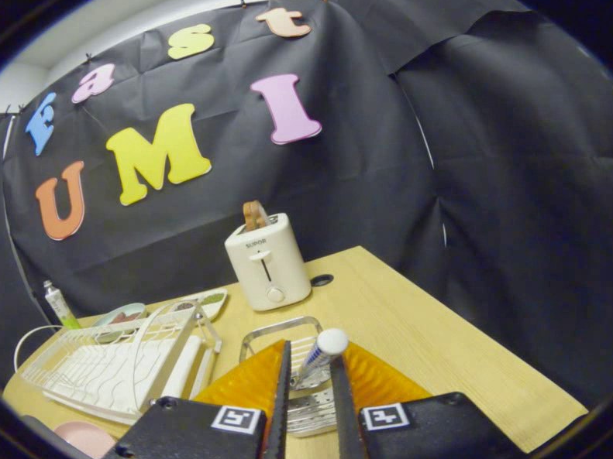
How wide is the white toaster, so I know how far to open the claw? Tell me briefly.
It measures about 12.0 cm.
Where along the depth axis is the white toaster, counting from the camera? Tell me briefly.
The camera is 41.1 cm from the white toaster.
